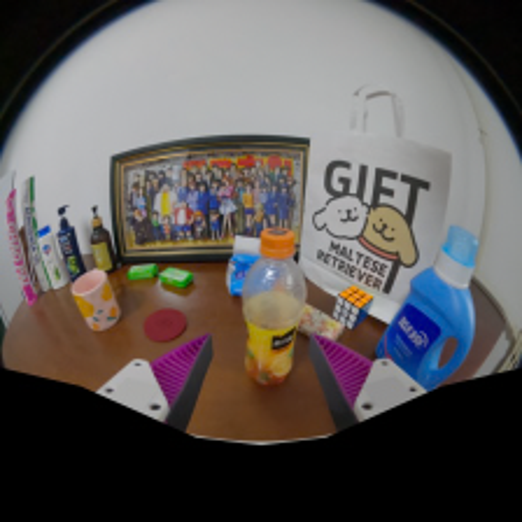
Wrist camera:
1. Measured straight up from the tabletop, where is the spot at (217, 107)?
47.1 cm
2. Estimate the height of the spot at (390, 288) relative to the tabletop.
8.0 cm
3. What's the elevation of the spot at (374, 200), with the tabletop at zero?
22.7 cm
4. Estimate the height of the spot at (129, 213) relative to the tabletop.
16.1 cm
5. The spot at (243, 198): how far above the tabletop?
17.8 cm
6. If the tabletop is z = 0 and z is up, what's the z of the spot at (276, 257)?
18.9 cm
